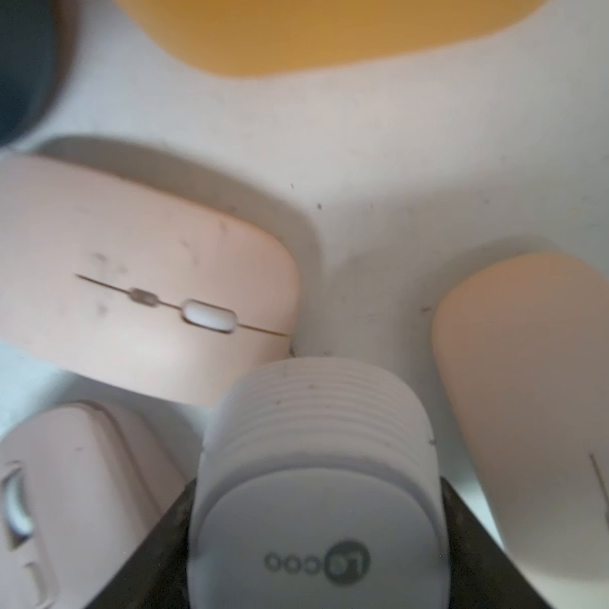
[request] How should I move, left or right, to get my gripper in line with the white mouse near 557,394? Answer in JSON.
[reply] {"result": "right"}
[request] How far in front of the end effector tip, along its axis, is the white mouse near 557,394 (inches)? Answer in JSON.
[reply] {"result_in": 0.5}
